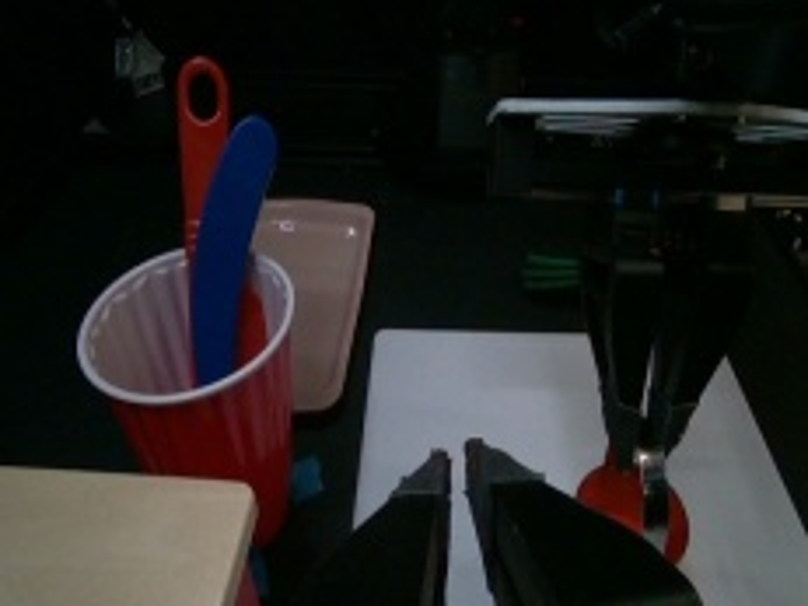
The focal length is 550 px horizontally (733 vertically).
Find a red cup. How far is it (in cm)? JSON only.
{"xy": [134, 345], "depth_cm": 27.3}
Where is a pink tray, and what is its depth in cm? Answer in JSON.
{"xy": [323, 246], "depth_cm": 48.2}
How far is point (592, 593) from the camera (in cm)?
7.7
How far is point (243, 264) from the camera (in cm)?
28.0
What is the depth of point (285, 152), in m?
0.576
